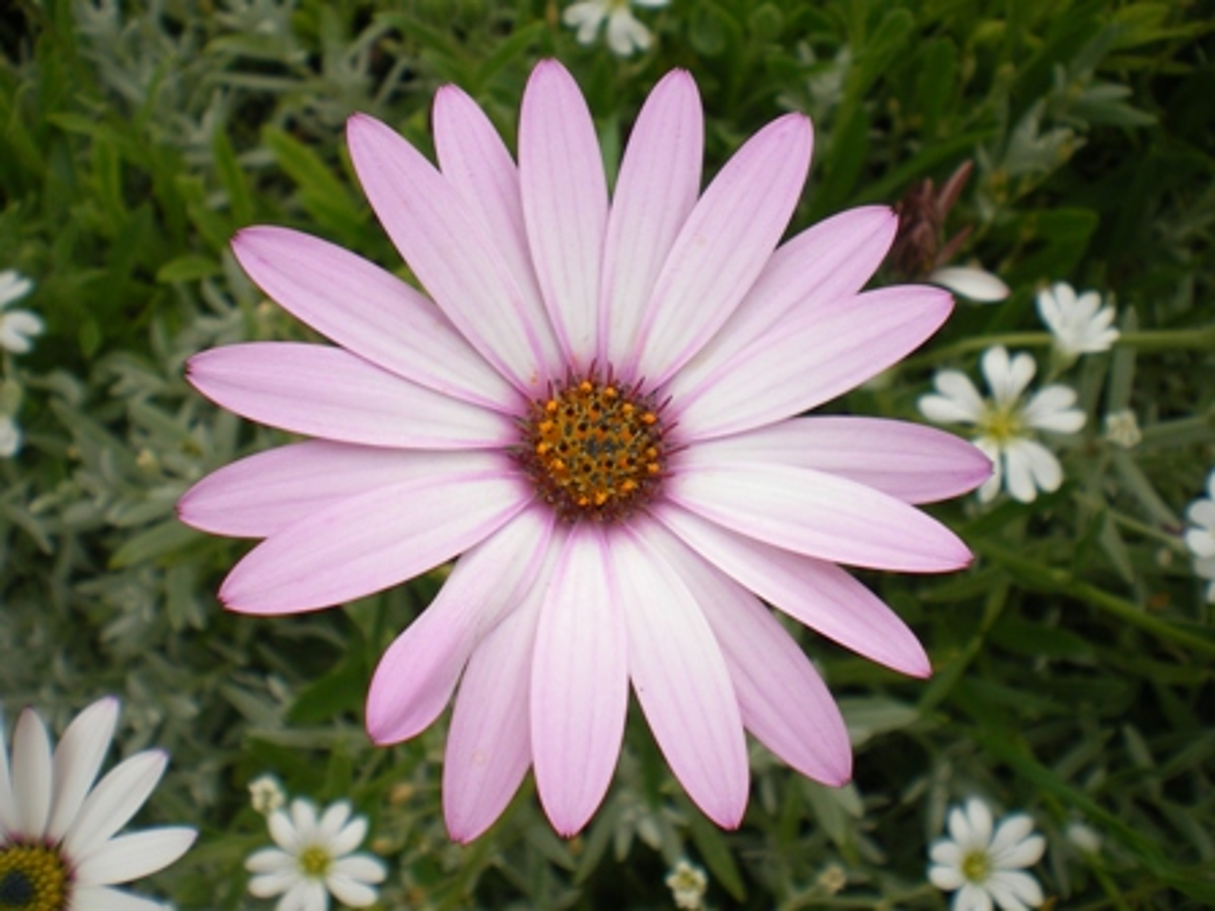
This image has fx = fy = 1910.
1. For a two-finger grasp, how wide is the disc floret at (595,448), in mm? Format: JSON
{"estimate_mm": 12}
2. Estimate the distance from the camera to the disc floret at (595,448). I need it in mm. Format: JSON
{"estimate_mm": 163}
3. I'm curious how wide the pink petal at (340,397) is. I need it in mm. Format: JSON
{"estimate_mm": 6}
4. Measure the pink petal at (340,397) for me, longest side. I need it in mm. Format: JSON
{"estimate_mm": 25}
5. What's farther from the viewpoint: the small white flower at (1007,421) or the pink petal at (340,397)? Format: JSON
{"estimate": "small white flower"}
